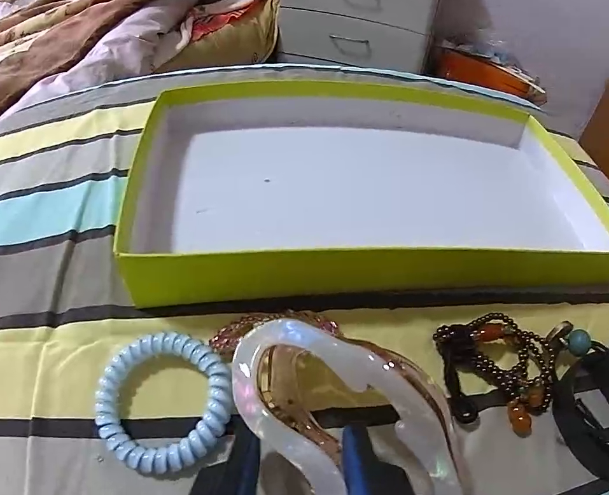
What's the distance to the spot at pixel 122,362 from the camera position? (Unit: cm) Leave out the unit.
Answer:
13.4
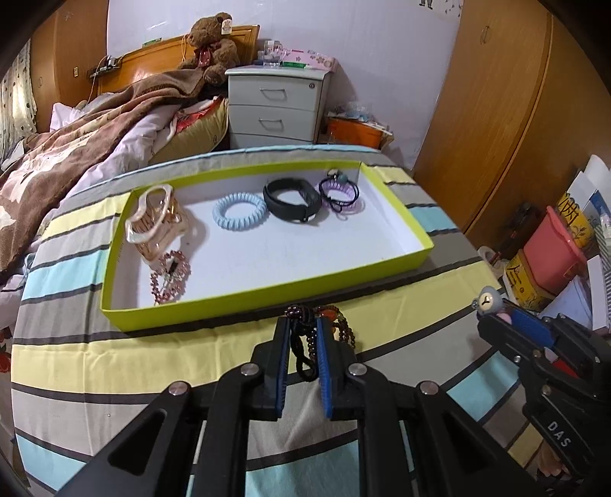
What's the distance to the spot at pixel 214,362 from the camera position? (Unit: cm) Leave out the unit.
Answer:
14.2
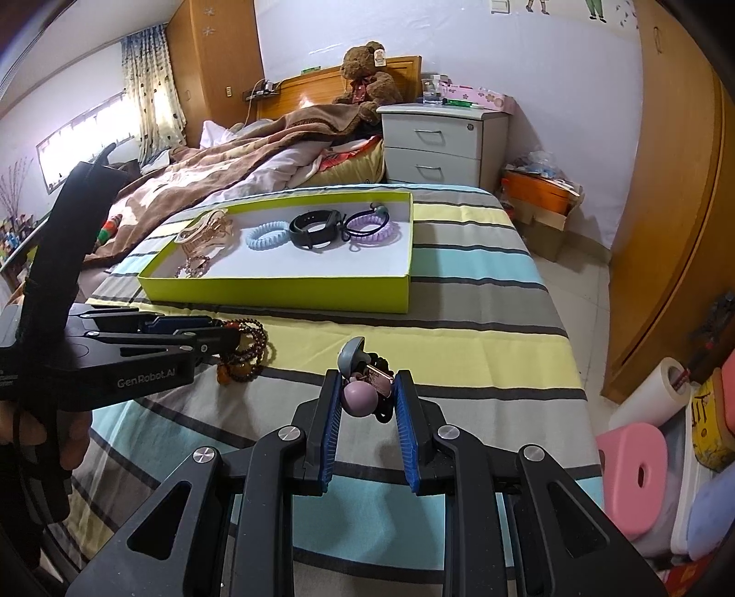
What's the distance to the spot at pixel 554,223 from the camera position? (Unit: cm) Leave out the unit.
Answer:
88.8
